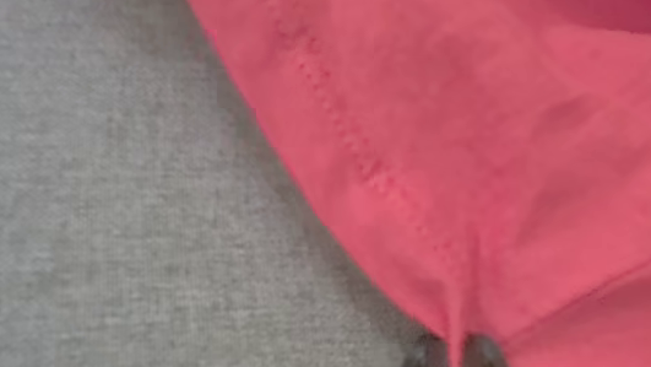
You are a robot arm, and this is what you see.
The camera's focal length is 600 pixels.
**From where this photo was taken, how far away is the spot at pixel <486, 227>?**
That's 4.2 inches.

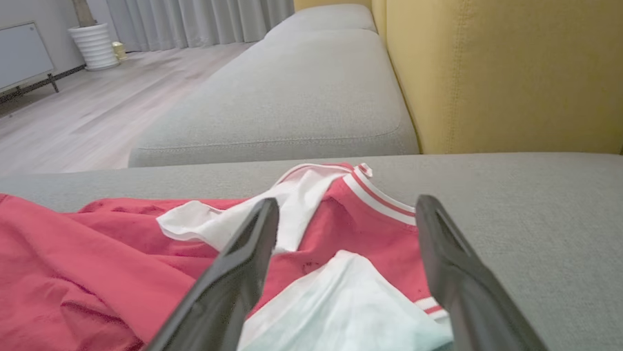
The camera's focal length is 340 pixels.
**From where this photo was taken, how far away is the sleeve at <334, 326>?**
That's 8.3 inches.

